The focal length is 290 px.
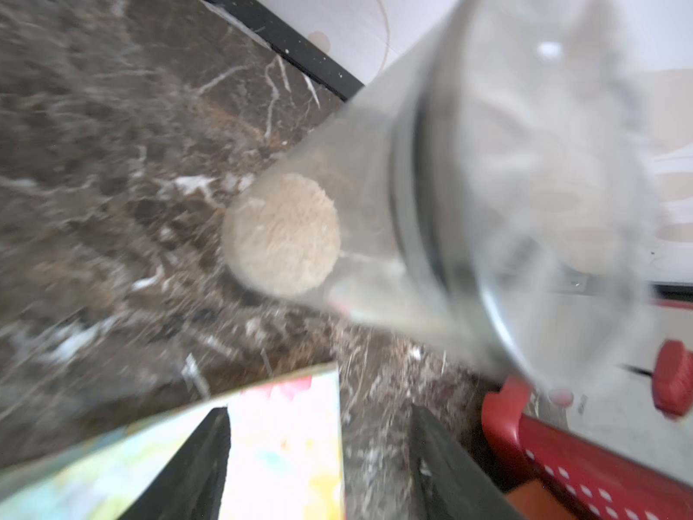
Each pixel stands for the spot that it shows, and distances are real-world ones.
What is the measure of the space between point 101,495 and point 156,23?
221mm

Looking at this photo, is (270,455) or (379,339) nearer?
(270,455)

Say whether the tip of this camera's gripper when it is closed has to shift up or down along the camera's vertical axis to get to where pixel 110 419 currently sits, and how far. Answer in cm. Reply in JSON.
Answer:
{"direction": "down", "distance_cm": 2.3}

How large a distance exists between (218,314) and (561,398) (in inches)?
10.72

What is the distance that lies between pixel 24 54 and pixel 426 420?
0.21 m

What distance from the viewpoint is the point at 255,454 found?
0.17 meters

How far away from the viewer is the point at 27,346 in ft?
0.38

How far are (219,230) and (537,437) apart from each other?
289mm

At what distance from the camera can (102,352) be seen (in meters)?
0.13

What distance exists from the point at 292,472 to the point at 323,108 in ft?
0.75

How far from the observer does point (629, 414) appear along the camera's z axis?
232 millimetres

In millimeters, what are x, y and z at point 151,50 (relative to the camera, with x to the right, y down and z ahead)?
(-102, -103, 142)

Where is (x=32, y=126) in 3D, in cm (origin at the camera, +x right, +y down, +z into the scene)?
(-14.0, -5.6, 11.5)

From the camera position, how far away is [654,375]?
0.23m

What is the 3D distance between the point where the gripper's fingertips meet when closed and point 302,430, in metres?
0.11

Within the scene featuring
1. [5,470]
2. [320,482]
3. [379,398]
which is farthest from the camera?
[379,398]

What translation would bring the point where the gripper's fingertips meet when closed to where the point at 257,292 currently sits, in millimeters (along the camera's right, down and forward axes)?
(-45, -31, 77)

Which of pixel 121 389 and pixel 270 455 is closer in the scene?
pixel 121 389

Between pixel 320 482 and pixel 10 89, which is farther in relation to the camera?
pixel 320 482

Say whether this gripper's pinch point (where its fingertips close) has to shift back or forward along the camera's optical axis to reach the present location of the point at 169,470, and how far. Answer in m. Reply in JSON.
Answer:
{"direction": "back", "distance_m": 0.030}

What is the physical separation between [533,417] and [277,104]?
306 mm

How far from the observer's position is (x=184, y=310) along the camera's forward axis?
15.1 cm

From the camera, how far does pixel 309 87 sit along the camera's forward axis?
196 mm

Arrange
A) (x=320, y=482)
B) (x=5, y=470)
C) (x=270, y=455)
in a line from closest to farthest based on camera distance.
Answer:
1. (x=5, y=470)
2. (x=270, y=455)
3. (x=320, y=482)

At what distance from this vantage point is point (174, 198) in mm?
148

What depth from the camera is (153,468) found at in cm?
13.7

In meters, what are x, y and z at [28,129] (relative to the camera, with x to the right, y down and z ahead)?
(-0.141, -0.054, 0.115)
